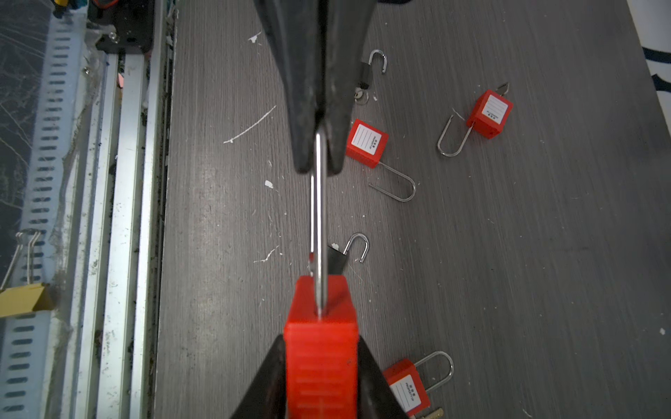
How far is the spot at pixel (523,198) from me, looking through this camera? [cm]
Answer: ~30.9 cm
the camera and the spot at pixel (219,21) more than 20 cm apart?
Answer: yes
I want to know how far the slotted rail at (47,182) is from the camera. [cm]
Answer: ~25.6 cm
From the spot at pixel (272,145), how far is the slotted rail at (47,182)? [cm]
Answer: ~24.5 cm
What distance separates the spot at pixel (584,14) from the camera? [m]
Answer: ~0.377 m
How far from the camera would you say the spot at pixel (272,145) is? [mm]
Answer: ~292 mm
